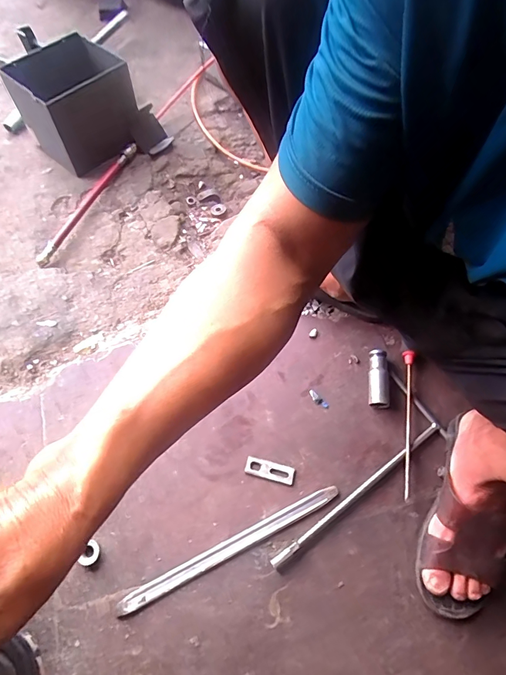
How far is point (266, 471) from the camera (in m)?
0.515
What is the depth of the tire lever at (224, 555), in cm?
48.4
